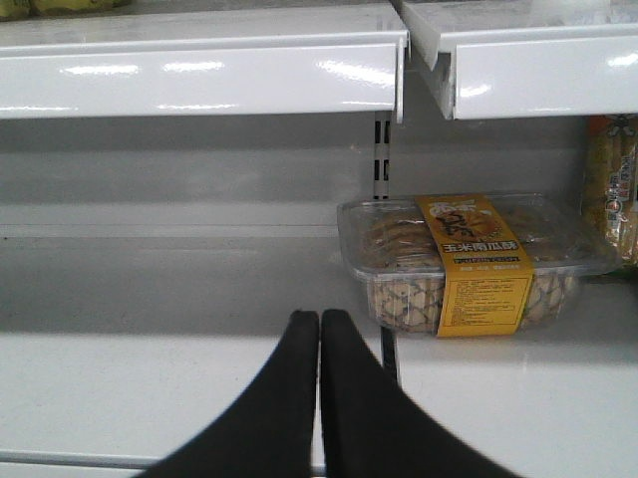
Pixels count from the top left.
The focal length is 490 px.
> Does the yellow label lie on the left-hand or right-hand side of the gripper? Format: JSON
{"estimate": "right"}
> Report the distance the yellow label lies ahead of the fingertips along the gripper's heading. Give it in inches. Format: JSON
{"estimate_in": 10.5}
